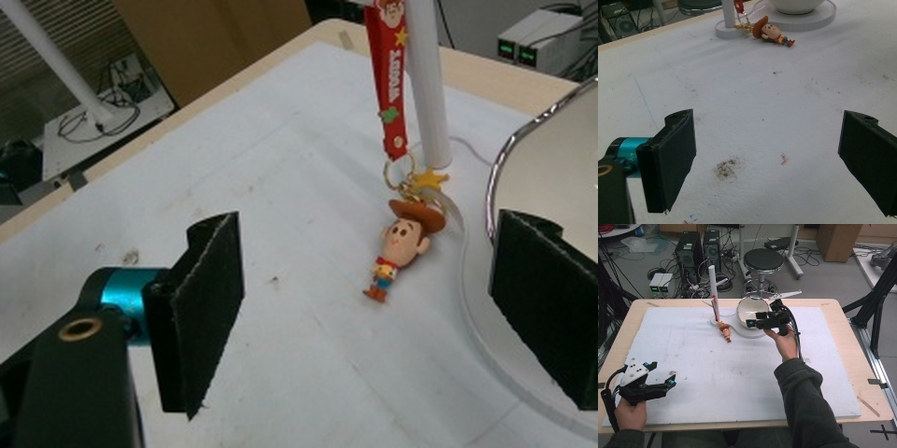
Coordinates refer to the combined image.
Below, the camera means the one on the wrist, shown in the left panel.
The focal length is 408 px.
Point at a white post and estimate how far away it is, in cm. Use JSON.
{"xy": [425, 85], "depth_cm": 25.9}
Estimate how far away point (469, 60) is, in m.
0.443
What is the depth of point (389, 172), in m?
0.300
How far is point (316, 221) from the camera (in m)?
0.327
